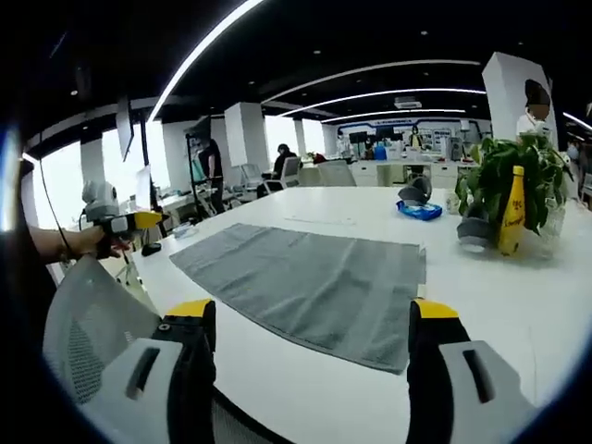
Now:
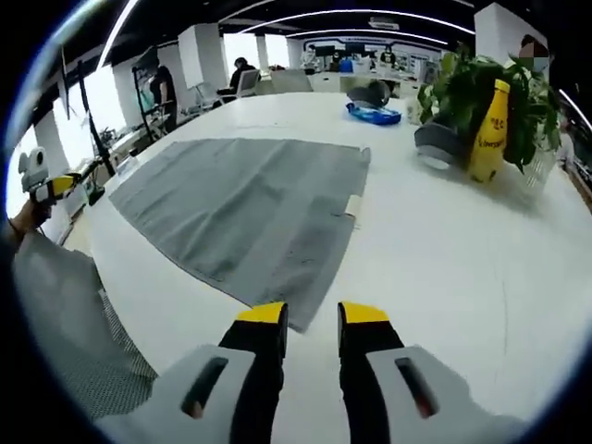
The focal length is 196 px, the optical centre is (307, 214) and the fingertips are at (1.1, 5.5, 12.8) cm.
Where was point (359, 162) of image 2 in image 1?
[419, 257]
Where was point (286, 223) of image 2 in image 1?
[376, 306]
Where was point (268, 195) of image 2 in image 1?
[355, 285]
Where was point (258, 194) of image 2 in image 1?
[346, 284]
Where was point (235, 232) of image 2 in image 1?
[335, 313]
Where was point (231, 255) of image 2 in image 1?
[336, 330]
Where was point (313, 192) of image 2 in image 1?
[391, 283]
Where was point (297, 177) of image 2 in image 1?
[375, 271]
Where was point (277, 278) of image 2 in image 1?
[377, 343]
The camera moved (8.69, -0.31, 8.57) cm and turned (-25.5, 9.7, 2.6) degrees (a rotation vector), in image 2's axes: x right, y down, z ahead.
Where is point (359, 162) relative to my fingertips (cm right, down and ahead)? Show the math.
In image 1: (419, 257)
Lens distortion: too large to triangulate
Depth ~ 32.7 cm
Right of the camera ~ 9.2 cm
Down from the camera ~ -9.3 cm
From the fingertips = (right, down, depth) - fingertips = (9.2, -9.3, 32.7) - (1.1, 5.5, 12.8) = (8.1, -14.8, 19.9) cm
Between the fingers? no
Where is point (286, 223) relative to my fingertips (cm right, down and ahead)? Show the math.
In image 1: (376, 306)
Lens distortion: too large to triangulate
Depth ~ 23.4 cm
Right of the camera = (x - centre x) * depth / focal length = (286 - 307) * 23.4 / 196 = -2.5 cm
Down from the camera = (y - centre y) * depth / focal length = (223 - 214) * 23.4 / 196 = 1.1 cm
From the fingertips = (right, down, depth) - fingertips = (-2.5, 1.1, 23.4) - (1.1, 5.5, 12.8) = (-3.6, -4.4, 10.6) cm
Between the fingers? no
